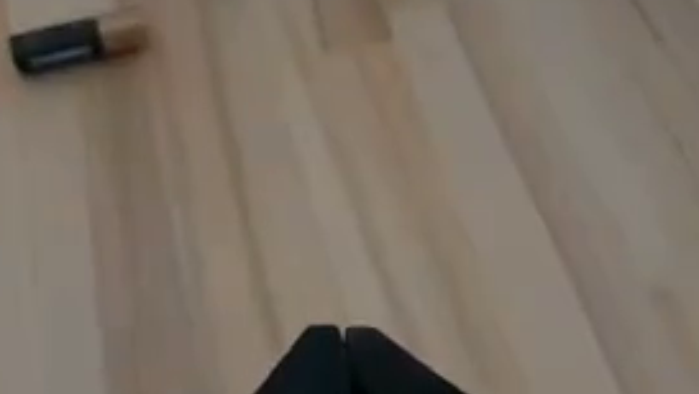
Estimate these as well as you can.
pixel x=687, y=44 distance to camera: 0.315 m
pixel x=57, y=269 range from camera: 0.255 m
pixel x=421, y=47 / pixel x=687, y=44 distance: 0.096 m
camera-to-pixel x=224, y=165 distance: 0.278 m
